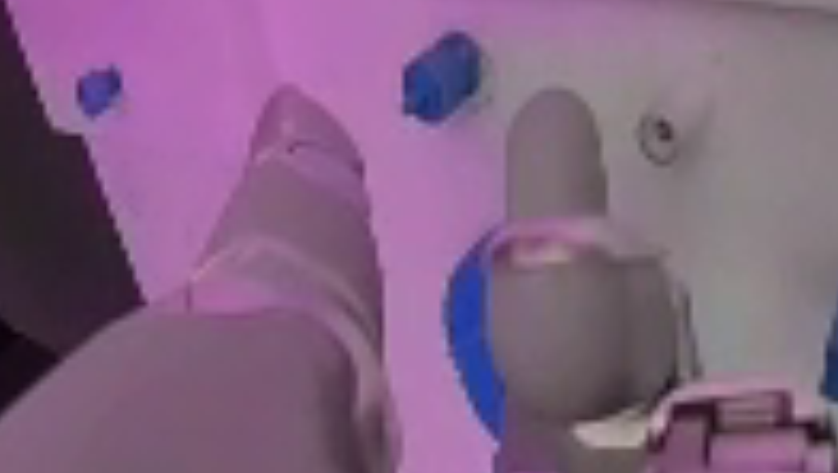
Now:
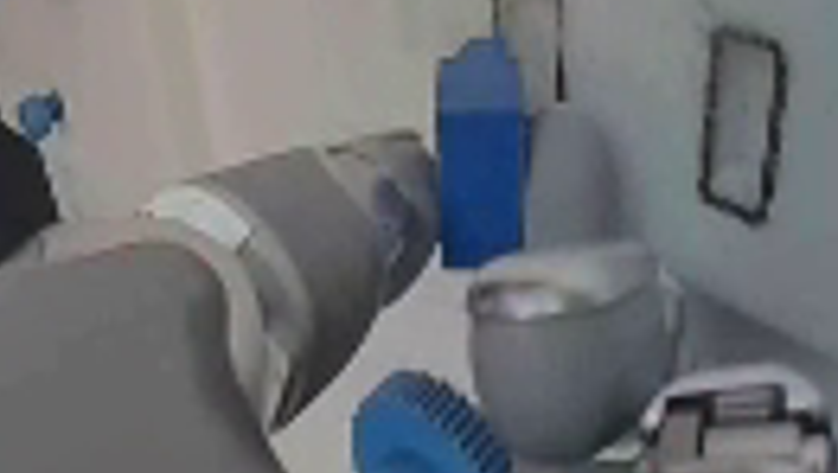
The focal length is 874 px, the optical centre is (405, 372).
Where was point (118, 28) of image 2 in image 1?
out of view
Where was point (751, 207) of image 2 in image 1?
out of view
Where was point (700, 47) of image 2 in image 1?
out of view
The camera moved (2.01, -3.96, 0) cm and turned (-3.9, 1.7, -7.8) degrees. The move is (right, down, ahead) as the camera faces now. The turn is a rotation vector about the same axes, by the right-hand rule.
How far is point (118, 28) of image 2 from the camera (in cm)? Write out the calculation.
Same point in image 1: out of view, so can't triangulate
Estimated depth ≈ 21.3 cm
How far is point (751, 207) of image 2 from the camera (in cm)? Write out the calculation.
Same point in image 1: out of view, so can't triangulate
Estimated depth ≈ 11.9 cm
